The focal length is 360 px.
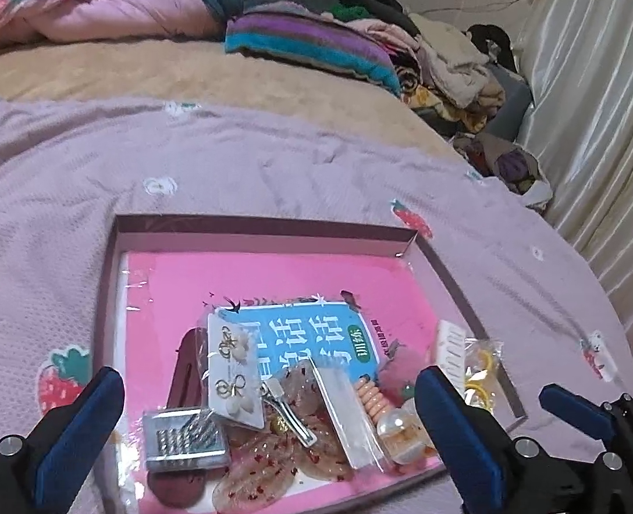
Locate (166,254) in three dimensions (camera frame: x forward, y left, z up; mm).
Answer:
(283, 125, 3)

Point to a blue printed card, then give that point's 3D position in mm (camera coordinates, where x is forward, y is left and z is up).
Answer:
[308,334], at (270, 5, -59)

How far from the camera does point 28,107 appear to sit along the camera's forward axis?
0.354 metres

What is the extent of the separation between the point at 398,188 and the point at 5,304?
1.630ft

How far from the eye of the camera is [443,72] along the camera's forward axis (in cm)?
149.0

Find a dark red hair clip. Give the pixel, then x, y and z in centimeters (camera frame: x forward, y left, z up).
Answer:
[186,374], at (19.6, 7.7, -7.1)

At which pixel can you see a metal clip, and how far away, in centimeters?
(288,418), 19.0 centimeters

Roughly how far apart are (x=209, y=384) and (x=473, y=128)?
192.4 centimetres

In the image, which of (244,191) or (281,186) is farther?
(281,186)

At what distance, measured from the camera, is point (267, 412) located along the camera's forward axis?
18.8cm

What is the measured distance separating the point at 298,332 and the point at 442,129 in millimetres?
1690

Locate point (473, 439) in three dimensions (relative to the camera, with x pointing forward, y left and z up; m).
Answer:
(0.075, -0.041, -0.044)

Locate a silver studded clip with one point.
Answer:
(183, 441)

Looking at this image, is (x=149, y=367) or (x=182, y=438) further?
(x=149, y=367)

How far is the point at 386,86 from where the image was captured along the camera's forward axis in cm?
113.5

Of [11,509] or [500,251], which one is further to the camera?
[500,251]

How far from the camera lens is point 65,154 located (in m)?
0.319

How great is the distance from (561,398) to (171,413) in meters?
0.224

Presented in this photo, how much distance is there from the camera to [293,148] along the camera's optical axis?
1.632ft

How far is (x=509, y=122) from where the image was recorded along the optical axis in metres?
1.666

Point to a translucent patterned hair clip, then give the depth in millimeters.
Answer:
(262,461), 169 millimeters

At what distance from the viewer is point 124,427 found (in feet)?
0.564
